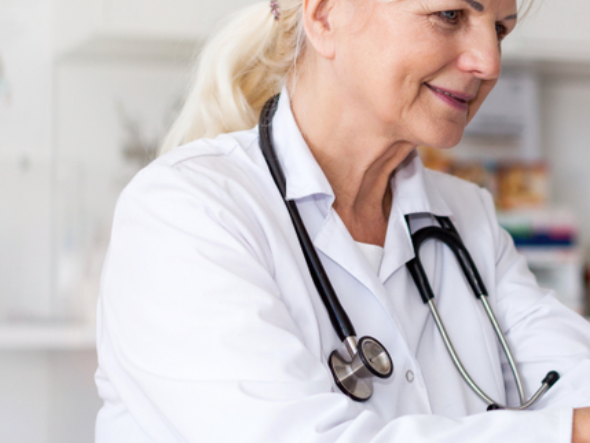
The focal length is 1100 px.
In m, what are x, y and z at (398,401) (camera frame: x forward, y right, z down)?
(1.20, 0.11, 0.20)

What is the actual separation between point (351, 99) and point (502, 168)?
1.89m

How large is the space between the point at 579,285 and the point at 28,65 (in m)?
1.58

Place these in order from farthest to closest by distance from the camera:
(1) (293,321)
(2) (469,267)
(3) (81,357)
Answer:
1. (3) (81,357)
2. (2) (469,267)
3. (1) (293,321)

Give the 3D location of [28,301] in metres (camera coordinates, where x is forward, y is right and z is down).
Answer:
(2.83, -0.65, 0.20)

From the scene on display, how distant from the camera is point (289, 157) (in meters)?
1.31

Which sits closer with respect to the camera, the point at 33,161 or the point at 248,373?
the point at 248,373

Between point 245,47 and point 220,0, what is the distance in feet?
4.27

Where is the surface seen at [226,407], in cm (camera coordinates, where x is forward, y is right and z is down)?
(97, -6, 16)

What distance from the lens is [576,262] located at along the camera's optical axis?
9.70 feet

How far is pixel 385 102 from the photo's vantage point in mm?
1287

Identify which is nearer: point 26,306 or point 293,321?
point 293,321

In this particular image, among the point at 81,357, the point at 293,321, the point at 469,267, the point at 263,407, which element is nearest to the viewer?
the point at 263,407

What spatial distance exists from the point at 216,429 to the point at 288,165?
42 centimetres

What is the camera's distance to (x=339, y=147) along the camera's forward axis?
1370 millimetres

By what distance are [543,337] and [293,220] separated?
0.38m

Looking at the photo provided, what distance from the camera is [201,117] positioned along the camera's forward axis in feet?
4.86

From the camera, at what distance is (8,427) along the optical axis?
277cm

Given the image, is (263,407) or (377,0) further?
(377,0)

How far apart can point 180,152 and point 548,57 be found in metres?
1.88

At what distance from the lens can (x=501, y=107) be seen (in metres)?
3.14

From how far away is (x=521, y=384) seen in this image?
1.29 metres

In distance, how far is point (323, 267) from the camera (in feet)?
4.07
